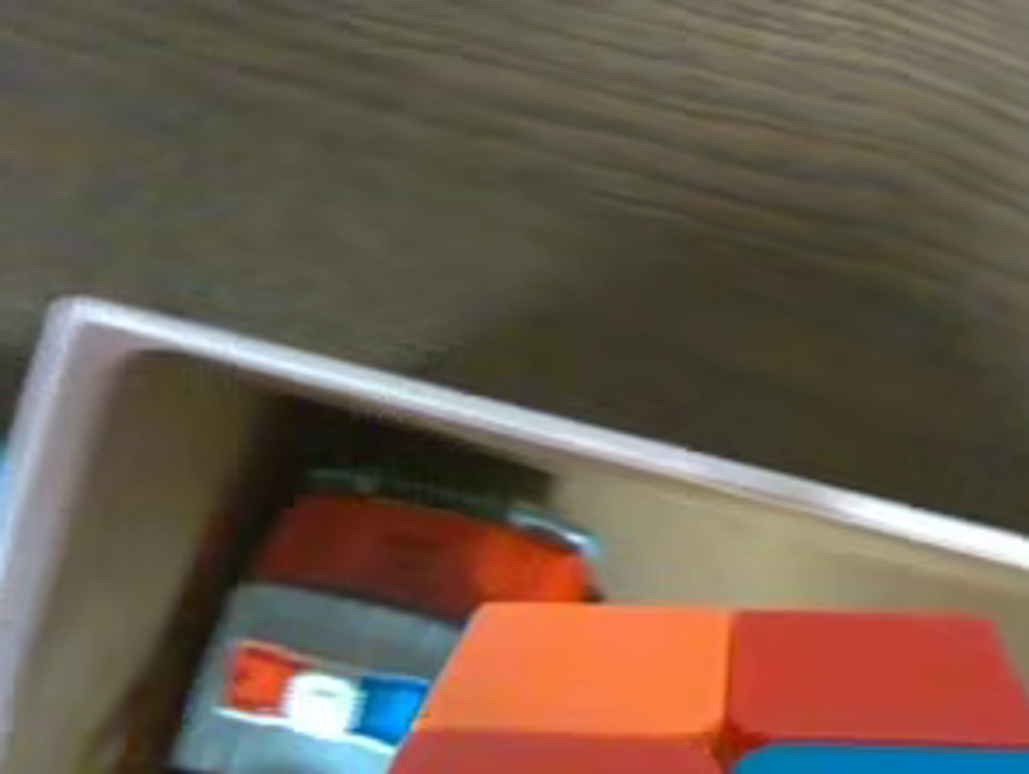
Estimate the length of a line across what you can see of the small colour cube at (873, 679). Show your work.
Real size ≈ 2.4 cm
Endpoints: (729, 678), (1016, 681)
Apparent size = √((1016 − 729)² + (681 − 678)²) = 287 px
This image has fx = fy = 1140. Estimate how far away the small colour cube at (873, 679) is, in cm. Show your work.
Depth = focal length × real size / apparent size = 1140 × 2.4 / 287 = 9.5 cm
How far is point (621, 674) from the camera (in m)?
0.094
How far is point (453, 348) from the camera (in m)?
0.232
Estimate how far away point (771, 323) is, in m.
0.234
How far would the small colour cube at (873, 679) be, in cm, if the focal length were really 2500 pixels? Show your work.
Depth = focal length × real size / apparent size = 2500 × 2.4 / 287 = 20.9 cm
